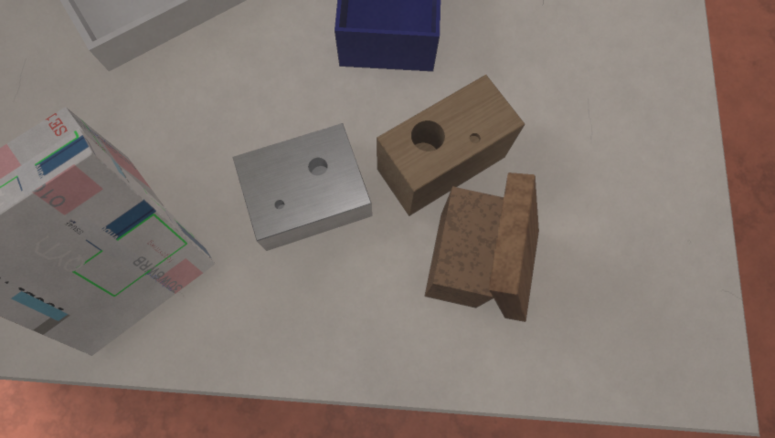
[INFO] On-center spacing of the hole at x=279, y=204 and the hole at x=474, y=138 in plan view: 0.12 m
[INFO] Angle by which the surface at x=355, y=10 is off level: 0 deg
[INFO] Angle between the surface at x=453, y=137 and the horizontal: 0 deg
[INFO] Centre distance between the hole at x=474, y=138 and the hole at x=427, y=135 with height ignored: 0.03 m
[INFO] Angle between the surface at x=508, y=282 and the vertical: 72 deg
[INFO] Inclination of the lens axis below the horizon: 74 deg
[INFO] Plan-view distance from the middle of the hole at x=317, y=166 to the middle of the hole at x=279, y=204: 0.03 m
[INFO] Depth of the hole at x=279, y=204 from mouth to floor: 0.01 m
